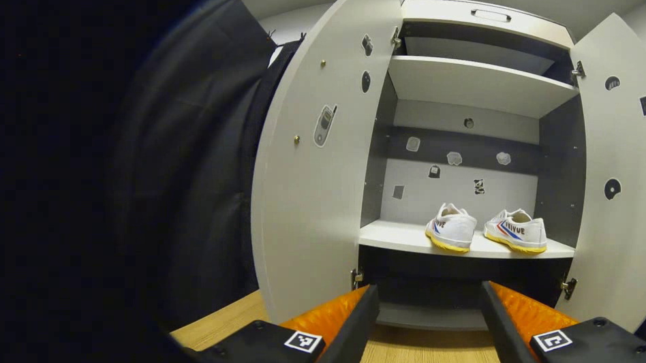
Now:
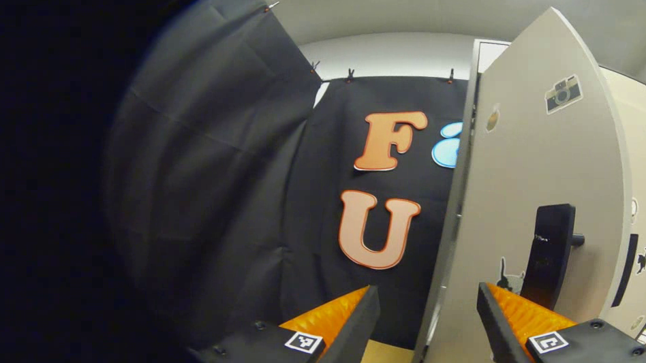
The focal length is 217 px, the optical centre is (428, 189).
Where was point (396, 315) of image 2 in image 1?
hidden
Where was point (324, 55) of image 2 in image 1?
[280, 24]
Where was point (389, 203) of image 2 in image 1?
hidden
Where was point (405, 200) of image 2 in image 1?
hidden
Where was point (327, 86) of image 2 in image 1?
[281, 49]
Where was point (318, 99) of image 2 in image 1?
[272, 60]
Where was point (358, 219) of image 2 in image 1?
hidden
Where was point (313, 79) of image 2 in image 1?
[268, 44]
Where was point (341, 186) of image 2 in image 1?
hidden
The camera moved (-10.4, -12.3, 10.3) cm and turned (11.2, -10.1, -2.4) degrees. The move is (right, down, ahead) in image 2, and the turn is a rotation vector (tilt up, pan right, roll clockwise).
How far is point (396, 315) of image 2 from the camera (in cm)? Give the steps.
Match in image 1: hidden, so can't triangulate
Estimated depth ≈ 70.8 cm
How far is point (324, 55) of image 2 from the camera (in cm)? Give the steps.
Match in image 1: (280, 24)
Lens distortion: too large to triangulate
Estimated depth ≈ 118.2 cm
